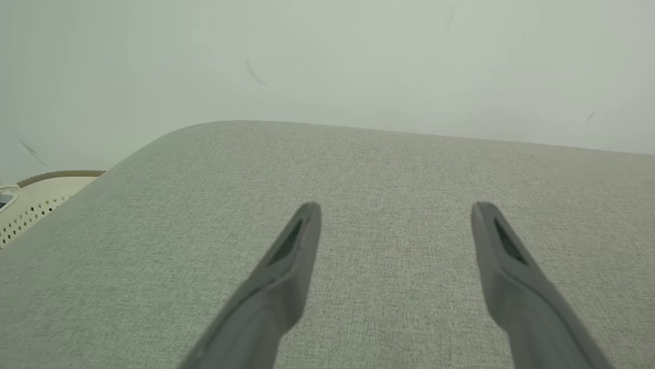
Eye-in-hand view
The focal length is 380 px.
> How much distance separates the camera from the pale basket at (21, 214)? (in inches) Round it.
The camera is separated from the pale basket at (21, 214) by 28 in.
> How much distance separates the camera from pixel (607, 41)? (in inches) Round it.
The camera is separated from pixel (607, 41) by 20 in.
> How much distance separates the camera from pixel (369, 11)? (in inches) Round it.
The camera is separated from pixel (369, 11) by 22 in.
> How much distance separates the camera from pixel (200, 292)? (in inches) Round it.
The camera is separated from pixel (200, 292) by 10 in.
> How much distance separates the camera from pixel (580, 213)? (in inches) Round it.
The camera is separated from pixel (580, 213) by 11 in.
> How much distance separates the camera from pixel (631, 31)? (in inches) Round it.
The camera is separated from pixel (631, 31) by 19 in.
